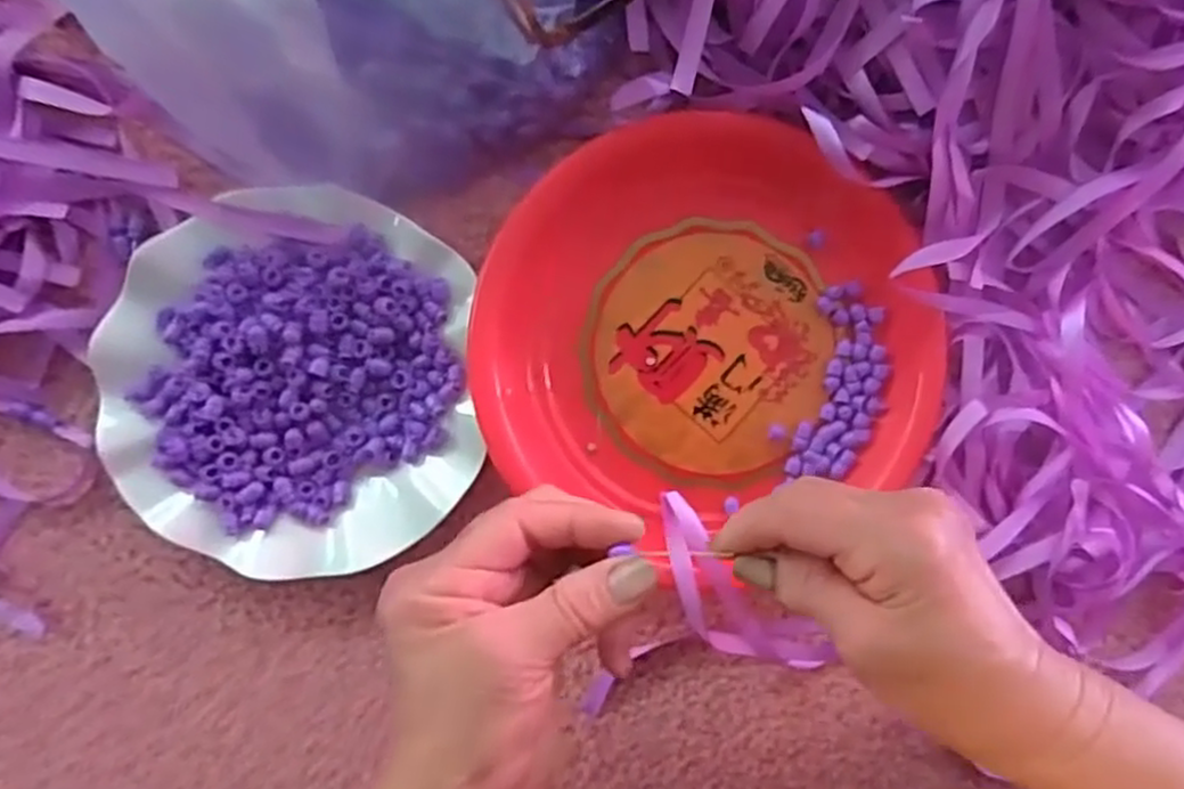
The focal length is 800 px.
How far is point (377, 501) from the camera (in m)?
0.37
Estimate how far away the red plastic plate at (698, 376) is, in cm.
40.3
